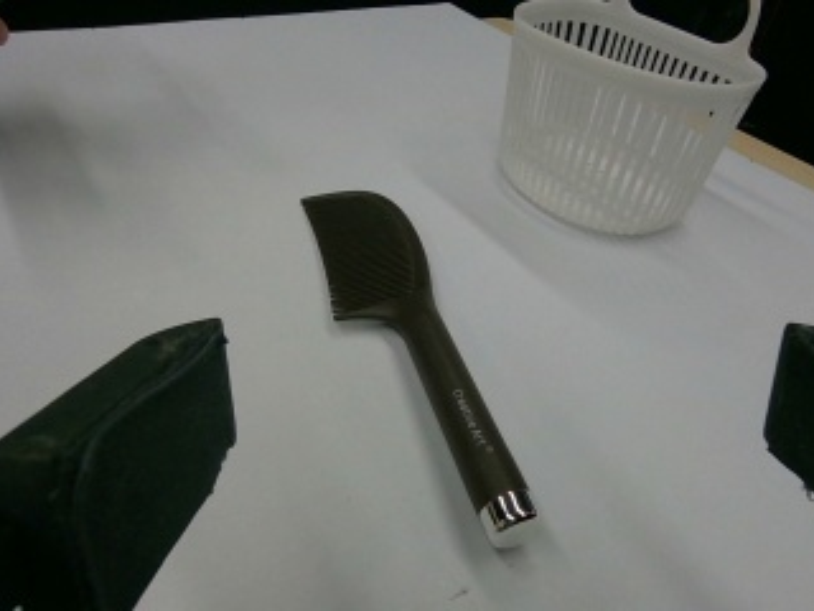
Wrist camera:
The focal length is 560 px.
Sliding the comb at (365, 232) straight sideways in the image until it meets the handle at (494, 484), which direction would it travel: right or left?
Answer: Right.
Would `dist(the comb at (365, 232)) > dist(the handle at (494, 484))` evaluate to true, with dist measured from the camera?
Answer: Yes.
Which side of the image, left or right, is nearer to the white basket at (629, 92)?
Answer: Right.
If the arms must not cross, with one working from the image's left and the other from its right, which object goes to the right arm, the comb at (365, 232) or the handle at (494, 484)?
Answer: The handle.
Suppose the wrist-camera picture is spun 180 degrees. Of the handle at (494, 484) or the comb at (365, 232), which ends up closer to the image's bottom?
Answer: The comb.
In a depth image where larger numbers mean farther from the camera, which would have the larger value, the comb at (365, 232) or the handle at (494, 484)?
Answer: The comb.
